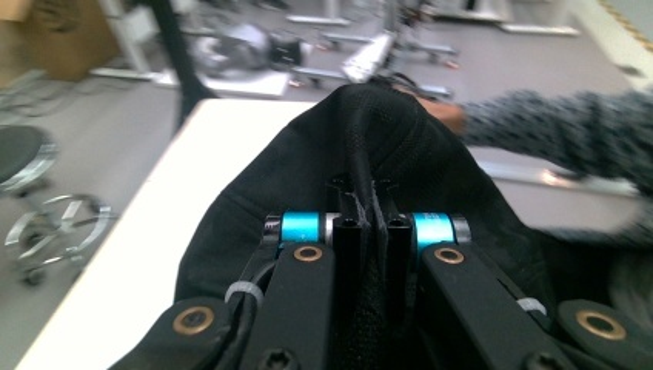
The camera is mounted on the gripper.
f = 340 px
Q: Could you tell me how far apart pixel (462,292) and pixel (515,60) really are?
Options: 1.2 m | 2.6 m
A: 2.6 m
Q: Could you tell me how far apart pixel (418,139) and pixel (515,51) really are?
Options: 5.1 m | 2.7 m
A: 2.7 m
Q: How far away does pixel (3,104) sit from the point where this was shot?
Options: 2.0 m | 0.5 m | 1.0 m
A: 2.0 m
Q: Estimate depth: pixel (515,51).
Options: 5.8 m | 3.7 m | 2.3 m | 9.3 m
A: 2.3 m
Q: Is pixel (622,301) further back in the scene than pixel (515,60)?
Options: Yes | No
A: No
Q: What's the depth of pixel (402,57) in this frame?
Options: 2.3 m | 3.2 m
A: 2.3 m
